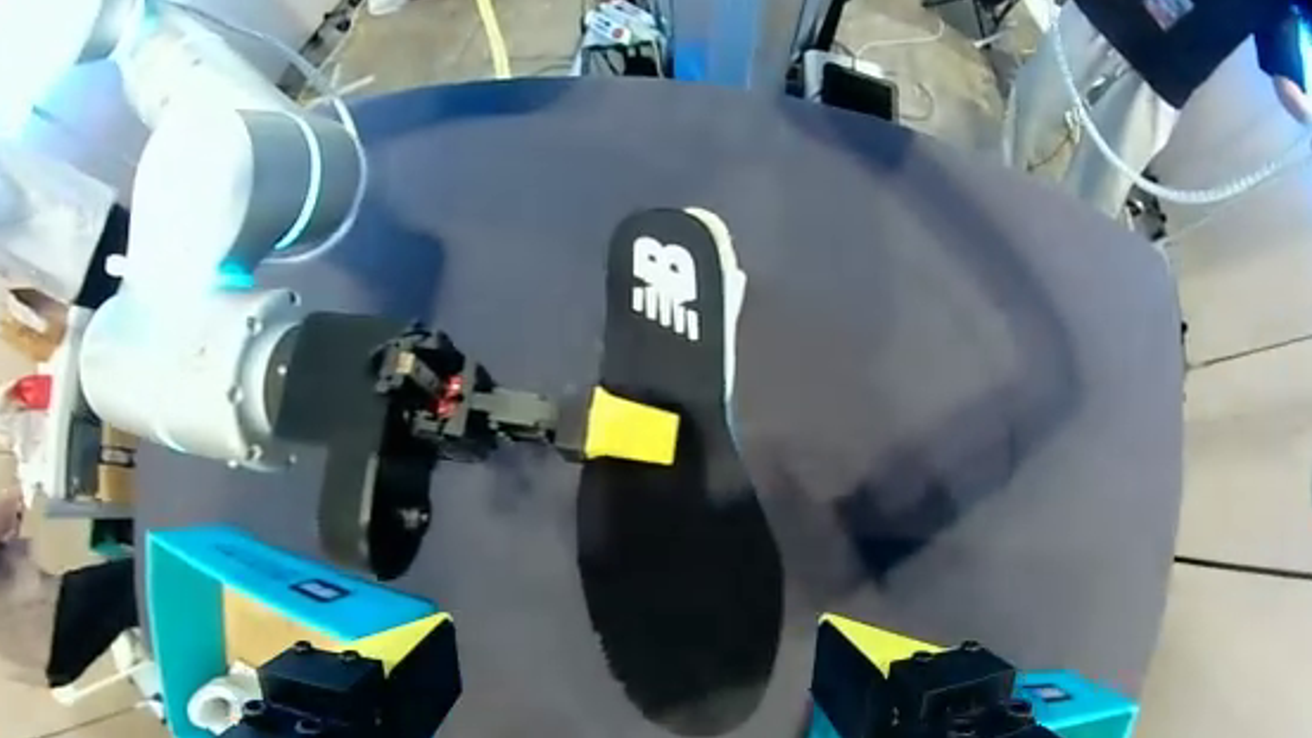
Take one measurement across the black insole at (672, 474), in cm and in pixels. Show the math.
Actual size ≈ 7.0 cm
Opposite edges: (579, 493), (737, 462)
Apparent size = √((737 - 579)² + (493 - 462)²) = 161 px
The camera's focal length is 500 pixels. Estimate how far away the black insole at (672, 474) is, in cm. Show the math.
Depth = focal length × actual size / apparent size = 500 × 7.0 / 161 = 21.7 cm
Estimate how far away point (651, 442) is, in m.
0.210
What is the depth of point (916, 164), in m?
0.472
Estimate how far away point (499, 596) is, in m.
0.471
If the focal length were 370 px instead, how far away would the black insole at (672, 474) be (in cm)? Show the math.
Depth = focal length × actual size / apparent size = 370 × 7.0 / 161 = 16.1 cm
